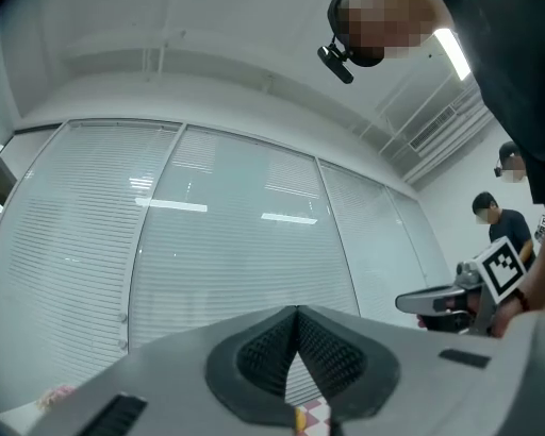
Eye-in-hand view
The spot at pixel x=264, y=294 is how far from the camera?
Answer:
0.67 m
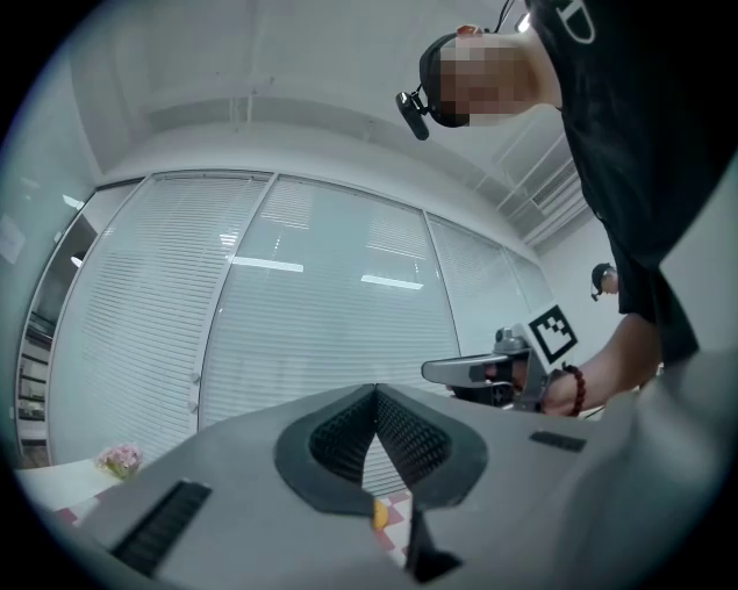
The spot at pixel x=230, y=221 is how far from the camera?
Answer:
0.73 m
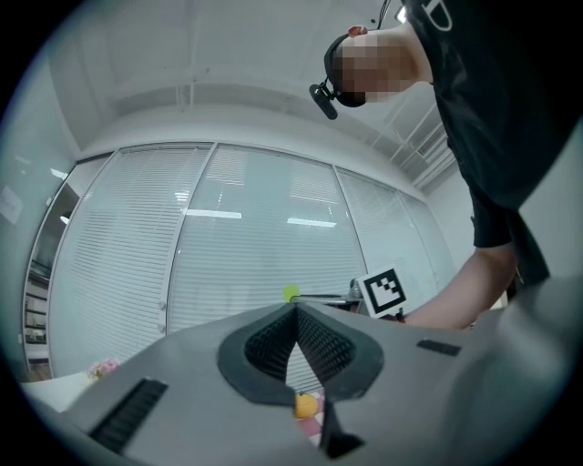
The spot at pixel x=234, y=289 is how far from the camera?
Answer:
0.57 m
